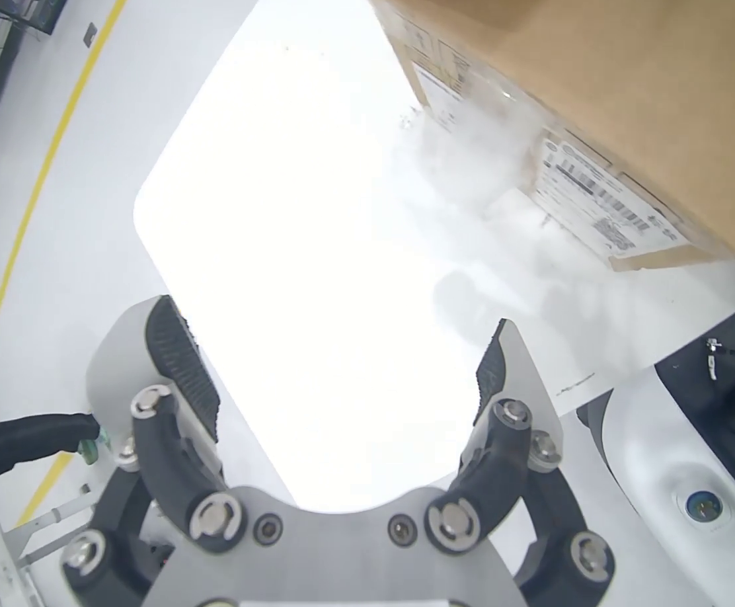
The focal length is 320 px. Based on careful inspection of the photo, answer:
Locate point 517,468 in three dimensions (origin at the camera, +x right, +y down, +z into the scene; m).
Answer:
(0.034, 0.038, 0.073)

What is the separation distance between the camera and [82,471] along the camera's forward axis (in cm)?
171.4

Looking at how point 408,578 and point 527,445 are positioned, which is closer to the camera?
point 408,578

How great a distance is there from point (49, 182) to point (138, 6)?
1.18 metres

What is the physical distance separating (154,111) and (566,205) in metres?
1.79

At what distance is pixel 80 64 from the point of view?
1581mm

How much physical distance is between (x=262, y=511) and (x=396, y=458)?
1.063 ft

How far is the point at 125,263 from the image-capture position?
4.807 feet

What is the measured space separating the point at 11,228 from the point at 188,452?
10.706 feet

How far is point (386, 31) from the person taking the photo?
206 millimetres

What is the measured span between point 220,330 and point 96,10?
2.44 meters

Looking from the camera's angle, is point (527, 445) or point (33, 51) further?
point (33, 51)

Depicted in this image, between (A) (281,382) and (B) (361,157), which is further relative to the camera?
(A) (281,382)

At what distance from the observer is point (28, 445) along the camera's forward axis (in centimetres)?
120.6

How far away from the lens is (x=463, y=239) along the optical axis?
12.47 inches

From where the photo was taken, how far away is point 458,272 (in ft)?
1.05

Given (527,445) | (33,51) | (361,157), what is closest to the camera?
(527,445)

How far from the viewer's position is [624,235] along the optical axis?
0.20 m

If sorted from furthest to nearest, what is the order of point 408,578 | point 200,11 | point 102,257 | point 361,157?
point 102,257 → point 200,11 → point 361,157 → point 408,578

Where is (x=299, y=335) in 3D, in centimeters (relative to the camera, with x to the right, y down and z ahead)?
(-8.5, 4.0, 38.6)

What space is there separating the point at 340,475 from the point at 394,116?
0.41 meters

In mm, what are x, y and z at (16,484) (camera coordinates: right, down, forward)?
(-2886, 1496, 2114)

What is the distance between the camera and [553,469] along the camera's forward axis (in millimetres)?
82
